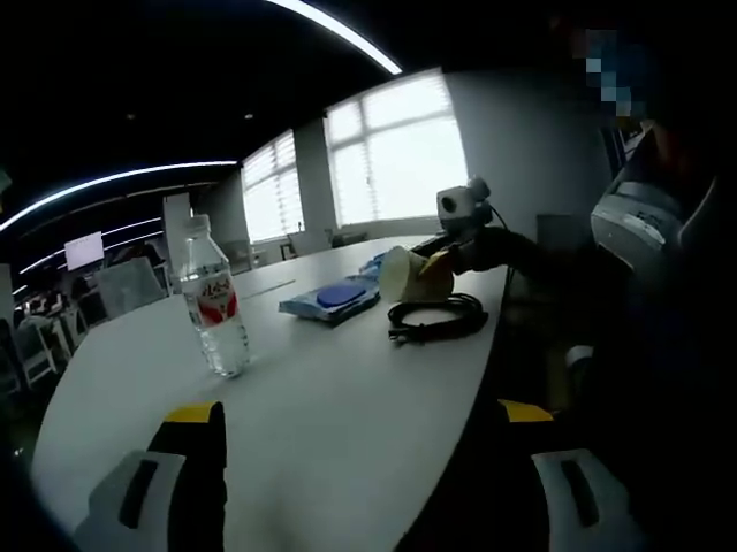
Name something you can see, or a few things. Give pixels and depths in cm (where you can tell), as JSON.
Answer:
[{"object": "blue flat packet", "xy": [332, 299], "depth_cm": 41.4}, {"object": "clear water bottle", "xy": [214, 297]}, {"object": "coiled black cable", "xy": [438, 317]}]

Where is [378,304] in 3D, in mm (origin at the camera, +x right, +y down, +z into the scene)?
(22, 19, 417)

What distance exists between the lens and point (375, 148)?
2.563 m

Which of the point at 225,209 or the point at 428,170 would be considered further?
the point at 225,209

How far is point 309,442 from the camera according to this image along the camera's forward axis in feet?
0.478

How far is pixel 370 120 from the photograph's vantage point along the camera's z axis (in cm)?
245.5

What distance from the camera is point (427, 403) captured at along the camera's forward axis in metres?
0.172

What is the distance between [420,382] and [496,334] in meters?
0.128

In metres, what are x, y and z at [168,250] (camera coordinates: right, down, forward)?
(-4.450, -0.981, 4.155)

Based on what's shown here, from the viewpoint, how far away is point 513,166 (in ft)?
5.834

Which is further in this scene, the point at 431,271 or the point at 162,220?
the point at 162,220

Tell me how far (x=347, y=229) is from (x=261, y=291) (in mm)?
2645

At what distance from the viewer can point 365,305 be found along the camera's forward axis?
0.401m

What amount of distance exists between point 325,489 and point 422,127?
290.9 centimetres

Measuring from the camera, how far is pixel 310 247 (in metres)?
2.020

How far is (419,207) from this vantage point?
2.541 m

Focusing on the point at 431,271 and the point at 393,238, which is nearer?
the point at 431,271

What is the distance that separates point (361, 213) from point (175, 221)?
4.546 meters
